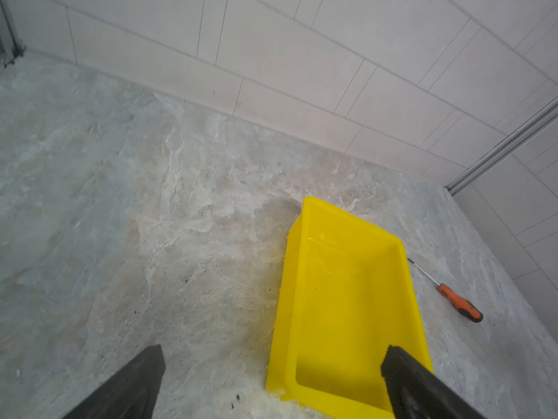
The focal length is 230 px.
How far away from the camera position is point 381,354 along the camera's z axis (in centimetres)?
30.9

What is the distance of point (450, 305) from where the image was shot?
1.412 feet

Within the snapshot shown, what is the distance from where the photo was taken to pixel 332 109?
0.543 m

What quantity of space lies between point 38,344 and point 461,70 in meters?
0.784

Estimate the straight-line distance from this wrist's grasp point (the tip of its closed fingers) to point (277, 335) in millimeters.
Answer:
184

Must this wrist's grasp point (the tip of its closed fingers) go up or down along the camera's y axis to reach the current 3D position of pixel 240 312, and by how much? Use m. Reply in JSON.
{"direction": "down", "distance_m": 0.063}

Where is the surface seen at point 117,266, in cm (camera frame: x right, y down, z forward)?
(-17.8, 5.9, 25.5)

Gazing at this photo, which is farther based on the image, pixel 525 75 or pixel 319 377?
pixel 525 75

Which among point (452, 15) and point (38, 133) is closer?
point (38, 133)

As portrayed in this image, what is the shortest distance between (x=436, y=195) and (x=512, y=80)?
0.938 ft

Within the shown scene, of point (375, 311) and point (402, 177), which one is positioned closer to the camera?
point (375, 311)

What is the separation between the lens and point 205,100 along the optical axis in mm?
496

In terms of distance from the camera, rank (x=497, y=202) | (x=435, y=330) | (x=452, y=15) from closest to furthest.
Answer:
(x=435, y=330) < (x=452, y=15) < (x=497, y=202)

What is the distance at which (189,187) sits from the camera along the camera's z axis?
14.04 inches

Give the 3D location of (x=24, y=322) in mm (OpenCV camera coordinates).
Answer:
(-223, 92, 201)

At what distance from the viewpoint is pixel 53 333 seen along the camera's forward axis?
20.4cm

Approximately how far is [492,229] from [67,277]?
956mm

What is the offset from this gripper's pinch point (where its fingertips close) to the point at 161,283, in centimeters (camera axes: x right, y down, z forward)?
(-13.2, 2.6, 17.0)

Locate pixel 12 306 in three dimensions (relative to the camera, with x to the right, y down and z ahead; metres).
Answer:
(-0.237, 0.080, 0.204)

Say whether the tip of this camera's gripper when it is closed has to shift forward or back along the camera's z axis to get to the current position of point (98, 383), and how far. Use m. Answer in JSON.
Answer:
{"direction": "forward", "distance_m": 0.104}

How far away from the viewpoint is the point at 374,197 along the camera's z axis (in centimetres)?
54.8

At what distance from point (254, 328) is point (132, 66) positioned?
0.484 metres

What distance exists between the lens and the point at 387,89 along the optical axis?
52.8cm

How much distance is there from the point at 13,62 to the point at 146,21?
0.687 feet

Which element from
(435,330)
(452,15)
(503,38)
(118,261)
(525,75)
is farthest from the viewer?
(525,75)

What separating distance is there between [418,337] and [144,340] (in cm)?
30.0

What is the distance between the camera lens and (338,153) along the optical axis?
606 mm
